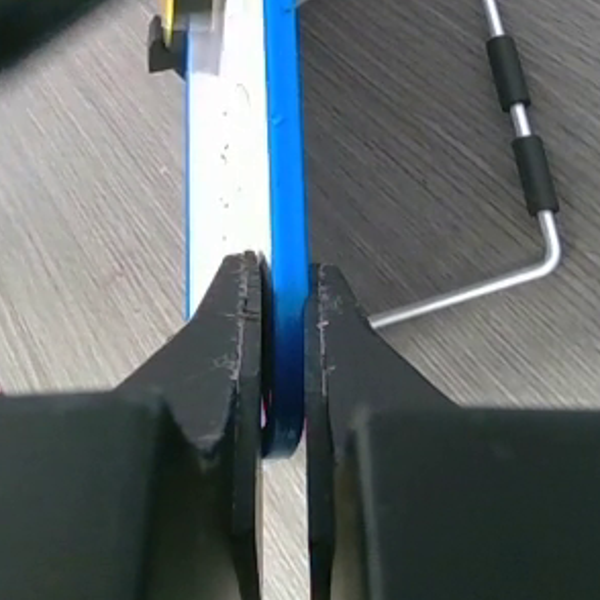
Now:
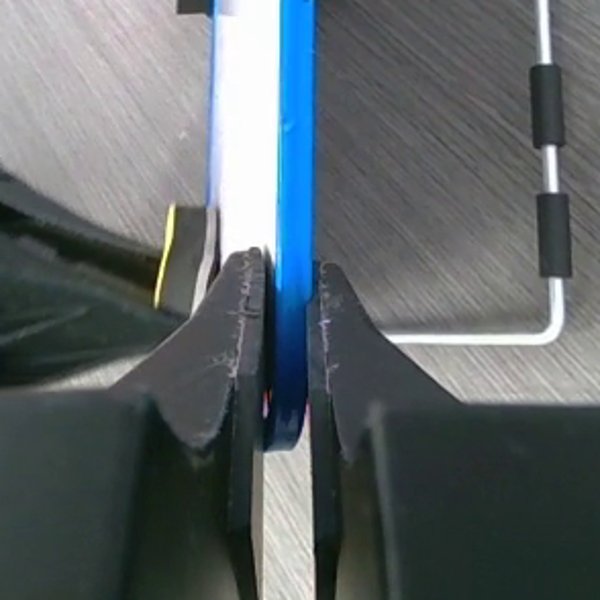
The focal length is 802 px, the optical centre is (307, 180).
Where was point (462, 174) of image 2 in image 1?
[412, 188]
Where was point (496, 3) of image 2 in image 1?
[437, 26]
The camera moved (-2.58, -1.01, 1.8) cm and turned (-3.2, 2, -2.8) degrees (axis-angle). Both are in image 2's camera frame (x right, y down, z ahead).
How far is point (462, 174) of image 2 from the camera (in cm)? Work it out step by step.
Match in image 1: (412, 188)
Lens distortion: small
Without the rotation = (412, 188) rotated by (3.2, -2, 2.8) degrees = (384, 148)
Shift in x = 384 − 462 = -78 px
Pixels from centre = 384 − 307 = 77 px
Depth = (focal length × move right − pixels from centre × move ahead) / shift = (802 × (-2.58) − 77 × 1.8) / (-78) = (-2069.16 − 138.6) / (-78) = -2207.76 / (-78) = 28.3 cm
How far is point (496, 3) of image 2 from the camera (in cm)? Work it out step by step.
Match in image 1: (437, 26)
Lens distortion: small
Without the rotation = (437, 26) rotated by (3.2, -2, 2.8) degrees = (418, -14)
Shift in x = 418 − 496 = -78 px
Pixels from centre = 418 − 307 = 111 px
Depth = (focal length × move right − pixels from centre × move ahead) / shift = (802 × (-2.58) − 111 × 1.8) / (-78) = (-2069.16 − 199.8) / (-78) = -2268.96 / (-78) = 29.1 cm
